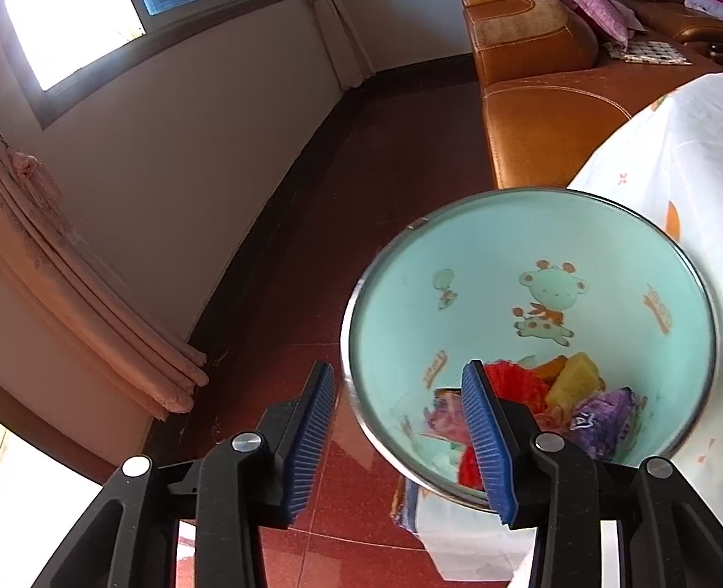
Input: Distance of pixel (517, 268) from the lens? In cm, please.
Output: roughly 30.8 cm
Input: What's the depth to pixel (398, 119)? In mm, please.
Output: roughly 1997 mm
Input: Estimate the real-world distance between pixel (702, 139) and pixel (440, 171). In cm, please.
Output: roughly 132.7 cm
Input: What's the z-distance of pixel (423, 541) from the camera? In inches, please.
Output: roughly 13.3 in
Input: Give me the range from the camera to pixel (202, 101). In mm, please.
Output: roughly 1162 mm
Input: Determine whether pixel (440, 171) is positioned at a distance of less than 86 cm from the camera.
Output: no
